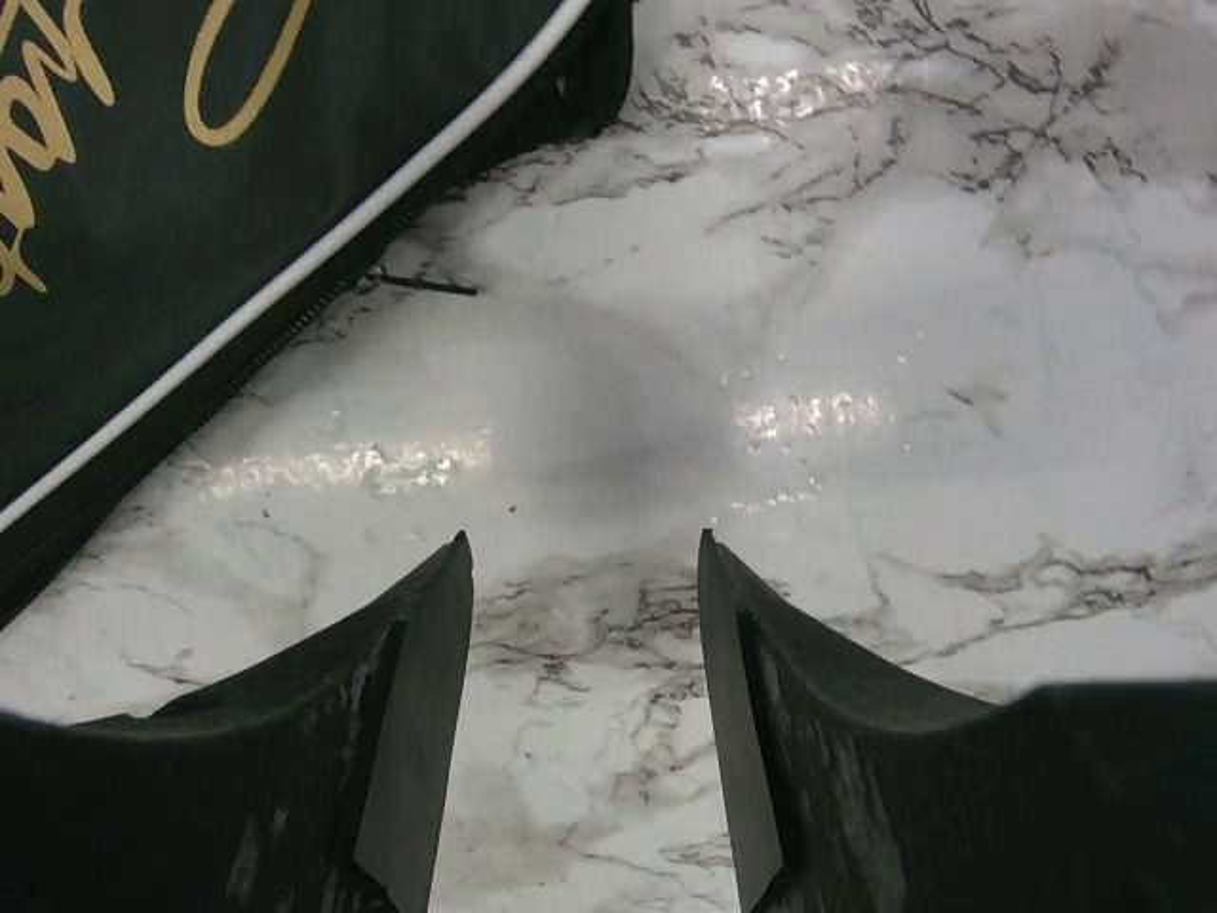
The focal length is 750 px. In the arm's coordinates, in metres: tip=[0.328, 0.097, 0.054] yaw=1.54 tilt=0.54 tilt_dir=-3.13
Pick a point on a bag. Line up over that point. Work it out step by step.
Bag: at (217, 160)
Where the gripper would land: (593, 486)
Gap right in the image ≈ -0.068 m
Gap up in the image ≈ 0.076 m
Image right, in the arm's axes = (cos(yaw), sin(yaw)) = (cos(1.54), sin(1.54)) = (0.031, 1.000)
Image up, in the arm's axes = (-sin(yaw), cos(yaw)) = (-1.000, 0.031)
Move = gap right × image right + gap up × image up = -0.068 × (0.031, 1.000) + 0.076 × (-1.000, 0.031) = (-0.078, -0.066) m
Target = tip + move = (0.328, 0.097) + (-0.078, -0.066) = (0.250, 0.031) m
Distance to move = √((-0.078)² + (-0.066)²) = 0.102 m
Already lined up (within 0.02 m)? 0.102 ≥ 0.02, so no
